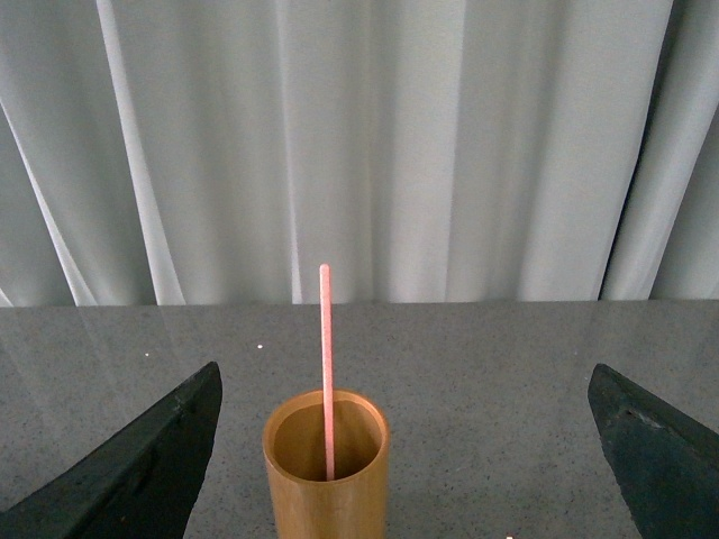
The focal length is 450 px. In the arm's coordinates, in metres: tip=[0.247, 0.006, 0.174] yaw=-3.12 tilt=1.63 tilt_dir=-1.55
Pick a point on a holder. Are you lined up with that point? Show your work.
Holder: pixel (326, 466)
Spot straight below the gripper: below the picture
Error right in the picture ≈ -0.041 m
Error up in the picture ≈ 0.155 m
Picture right, in the arm's axes = (cos(yaw), sin(yaw)) = (cos(-3.12), sin(-3.12)) = (-1.000, -0.022)
Picture up, in the arm's axes = (-sin(yaw), cos(yaw)) = (0.022, -1.000)
Move = error right × picture right + error up × picture up = -0.041 × (-1.000, -0.022) + 0.155 × (0.022, -1.000) = (0.044, -0.154) m
Target = tip + move = (0.247, 0.006) + (0.044, -0.154) = (0.291, -0.148) m
Distance to move = √(0.044² + (-0.154)²) = 0.160 m
Lined up (within 0.02 m)? 0.160 ≥ 0.02, so no
